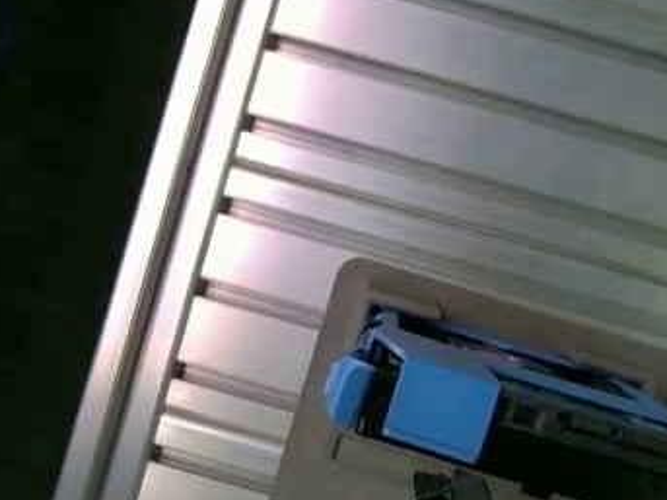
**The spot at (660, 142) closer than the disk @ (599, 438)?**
no

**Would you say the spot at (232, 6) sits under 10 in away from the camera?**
no

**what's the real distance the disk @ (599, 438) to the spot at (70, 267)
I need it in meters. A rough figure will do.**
Roughly 1.13 m in a straight line.

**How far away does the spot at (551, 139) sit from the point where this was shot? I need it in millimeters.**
Somewhere near 351 mm.

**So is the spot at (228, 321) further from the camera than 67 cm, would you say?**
no

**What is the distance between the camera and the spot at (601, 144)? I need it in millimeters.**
Its depth is about 349 mm.

